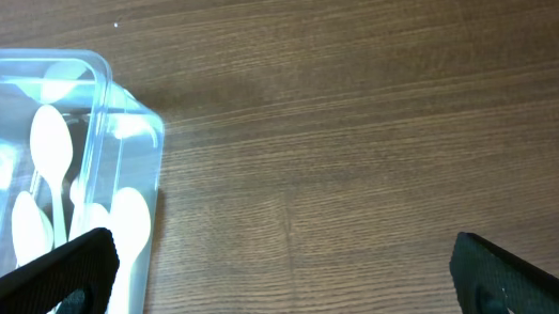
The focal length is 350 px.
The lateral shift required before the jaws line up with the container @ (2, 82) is 19.9 centimeters left.
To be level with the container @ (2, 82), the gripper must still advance 15.7 centimeters.
